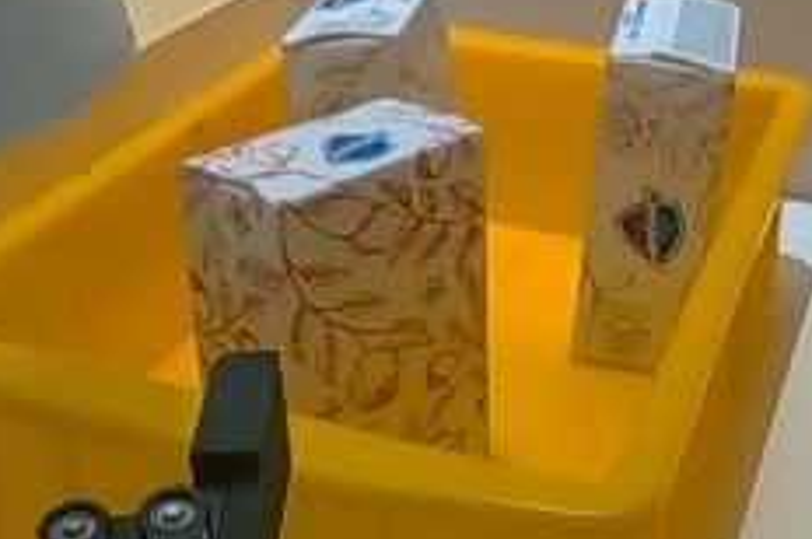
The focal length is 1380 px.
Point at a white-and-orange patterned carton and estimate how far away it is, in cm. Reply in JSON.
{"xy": [330, 225], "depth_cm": 29.5}
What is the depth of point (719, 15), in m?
0.41
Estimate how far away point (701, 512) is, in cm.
34.8
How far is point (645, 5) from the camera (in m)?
0.41
